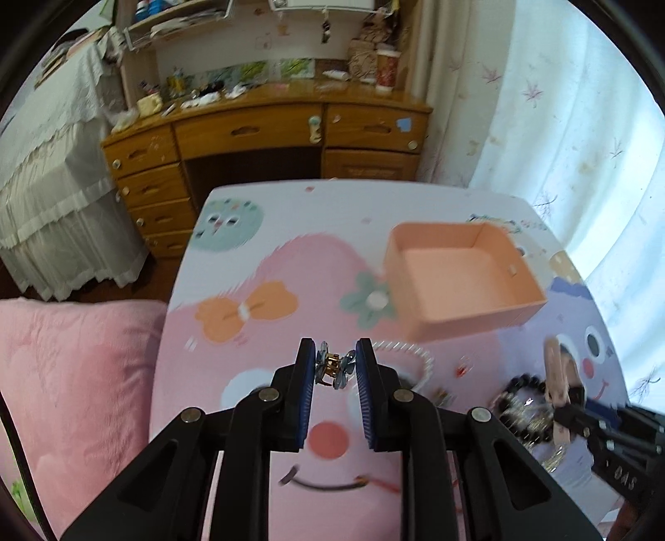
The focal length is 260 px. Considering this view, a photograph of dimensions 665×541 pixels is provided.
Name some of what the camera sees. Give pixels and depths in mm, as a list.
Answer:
- counter [233,266]: 287 mm

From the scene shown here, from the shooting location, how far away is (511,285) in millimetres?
272

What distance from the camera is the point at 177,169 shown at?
0.717 m

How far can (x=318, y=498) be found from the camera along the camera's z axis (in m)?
0.149

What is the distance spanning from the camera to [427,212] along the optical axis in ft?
1.209

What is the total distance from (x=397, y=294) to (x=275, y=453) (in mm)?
186

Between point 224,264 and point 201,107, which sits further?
point 201,107

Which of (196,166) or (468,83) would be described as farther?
(196,166)

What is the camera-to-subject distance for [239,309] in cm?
25.3

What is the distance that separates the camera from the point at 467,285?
28.2 cm

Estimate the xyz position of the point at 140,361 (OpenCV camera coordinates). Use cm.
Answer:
(-35.3, 14.5, 36.1)

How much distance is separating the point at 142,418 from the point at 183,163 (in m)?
0.783

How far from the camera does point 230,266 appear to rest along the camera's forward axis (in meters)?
0.287

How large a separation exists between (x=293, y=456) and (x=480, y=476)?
0.574ft

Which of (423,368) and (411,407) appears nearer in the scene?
(411,407)

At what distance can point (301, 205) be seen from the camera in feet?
1.188

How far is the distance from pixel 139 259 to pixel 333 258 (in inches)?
45.98

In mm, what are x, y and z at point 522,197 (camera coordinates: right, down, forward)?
(453, -200, 458)
